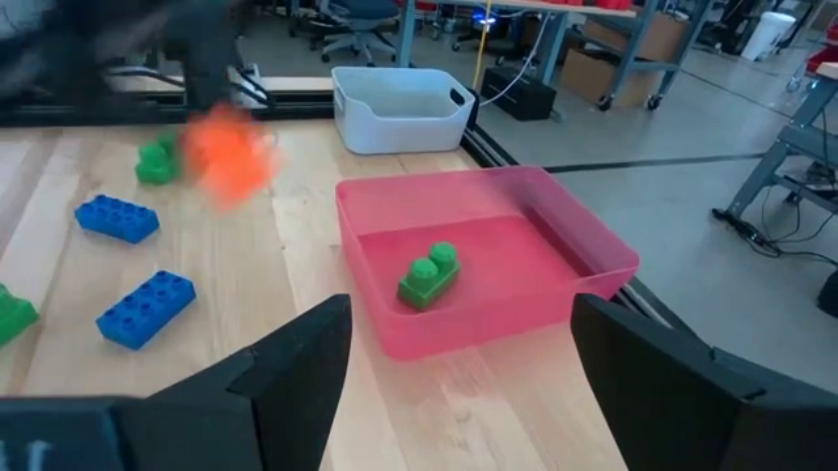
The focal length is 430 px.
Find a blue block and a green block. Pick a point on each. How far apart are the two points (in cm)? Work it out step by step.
Blue block: pixel (132, 321), depth ≈ 30.5 cm
Green block: pixel (432, 275), depth ≈ 37.1 cm
Offset in the image plane ≈ 22.0 cm
Depth offset = 37.1 − 30.5 = 6.6 cm
Distance = √(offset in the image plane² + depth offset²) = √(22.0² + 6.6²) = 23.0 cm
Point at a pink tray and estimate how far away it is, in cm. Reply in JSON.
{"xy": [542, 254], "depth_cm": 46.8}
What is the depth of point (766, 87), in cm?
446.8
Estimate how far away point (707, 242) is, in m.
2.006
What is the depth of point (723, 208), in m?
2.275
